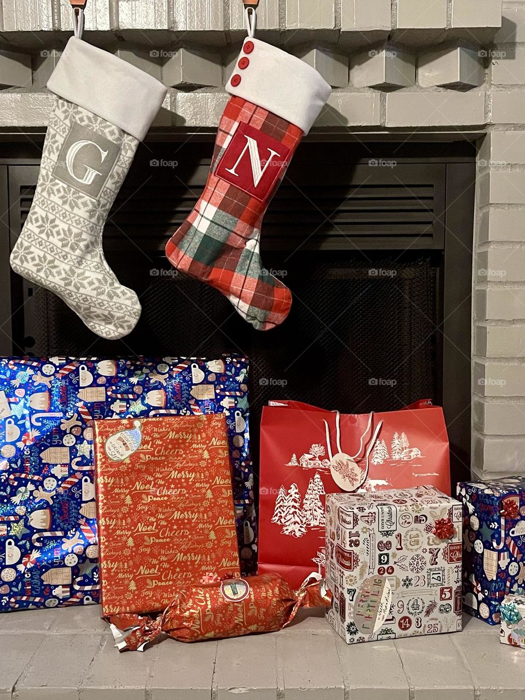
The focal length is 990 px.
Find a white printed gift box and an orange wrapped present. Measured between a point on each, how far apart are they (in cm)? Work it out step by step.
White printed gift box: at (394, 564), depth ~ 155.5 cm
Orange wrapped present: at (220, 611), depth ~ 155.3 cm
Offset in the image plane ~ 28.1 cm
Depth offset = 155.5 - 155.3 = 0.2 cm
Total distance = sqrt(offset in the image plane**2 + depth offset**2) = sqrt(28.1**2 + 0.2**2) = 28.1 cm
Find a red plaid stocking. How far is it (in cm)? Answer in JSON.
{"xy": [250, 179], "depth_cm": 164.0}
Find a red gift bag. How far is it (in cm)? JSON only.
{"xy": [350, 465], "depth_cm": 170.9}
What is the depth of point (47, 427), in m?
1.696
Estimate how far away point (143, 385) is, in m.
1.726
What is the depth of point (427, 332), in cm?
187.7
